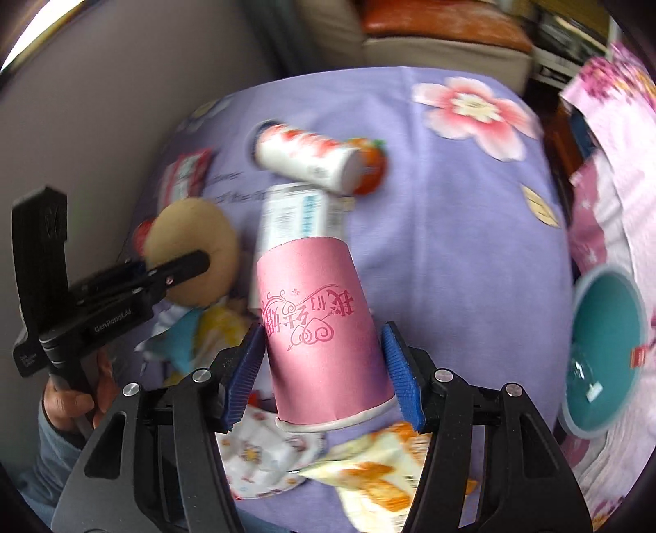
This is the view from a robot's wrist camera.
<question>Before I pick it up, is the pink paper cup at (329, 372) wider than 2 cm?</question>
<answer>Yes.</answer>
